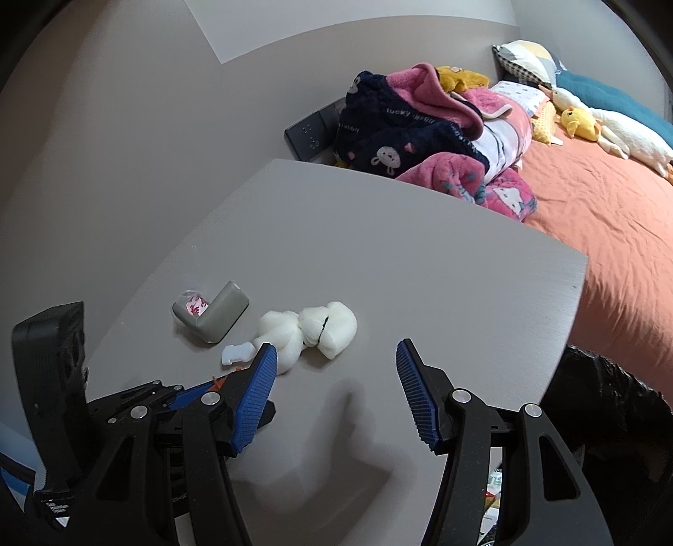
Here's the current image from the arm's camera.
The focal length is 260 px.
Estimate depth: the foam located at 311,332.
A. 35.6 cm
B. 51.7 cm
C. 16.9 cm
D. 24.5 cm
C
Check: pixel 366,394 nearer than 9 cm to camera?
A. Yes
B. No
B
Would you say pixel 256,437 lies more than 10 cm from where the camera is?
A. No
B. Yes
B
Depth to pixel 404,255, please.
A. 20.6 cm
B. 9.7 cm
A
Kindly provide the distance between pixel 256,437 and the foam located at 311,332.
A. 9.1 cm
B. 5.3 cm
A
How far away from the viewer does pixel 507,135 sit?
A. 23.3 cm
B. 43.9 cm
B
